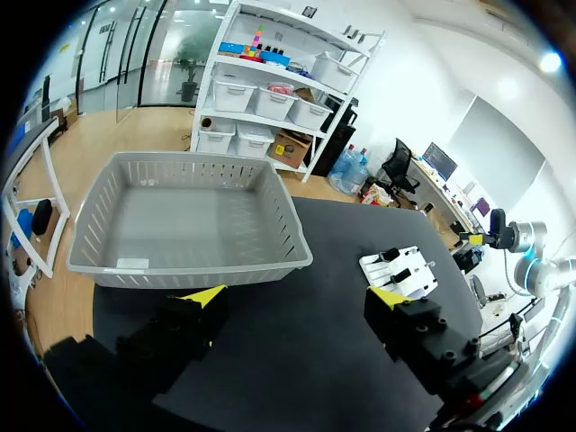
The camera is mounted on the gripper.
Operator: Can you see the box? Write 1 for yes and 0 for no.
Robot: 1
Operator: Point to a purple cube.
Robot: Purple cube not visible
